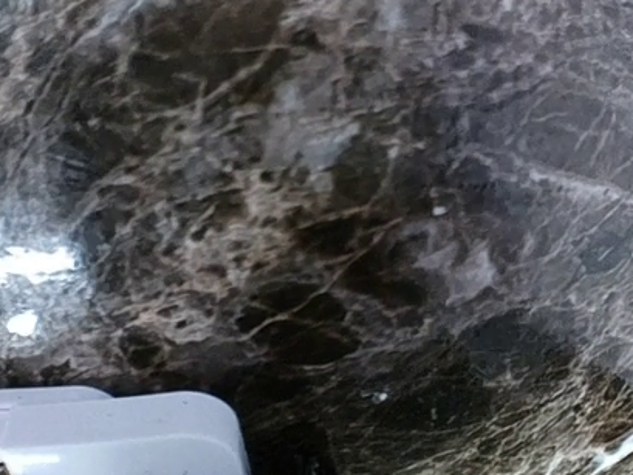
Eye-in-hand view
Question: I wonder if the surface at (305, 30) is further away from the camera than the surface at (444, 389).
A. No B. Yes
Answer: A.

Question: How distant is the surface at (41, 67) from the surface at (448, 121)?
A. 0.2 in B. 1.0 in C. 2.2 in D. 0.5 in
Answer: C.

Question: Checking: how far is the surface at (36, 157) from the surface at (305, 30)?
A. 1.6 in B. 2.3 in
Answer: A.

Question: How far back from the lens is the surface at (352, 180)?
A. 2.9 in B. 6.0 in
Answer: A.

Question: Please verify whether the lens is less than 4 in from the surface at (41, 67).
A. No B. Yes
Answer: B.

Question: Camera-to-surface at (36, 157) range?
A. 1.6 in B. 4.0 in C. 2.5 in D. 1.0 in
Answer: C.

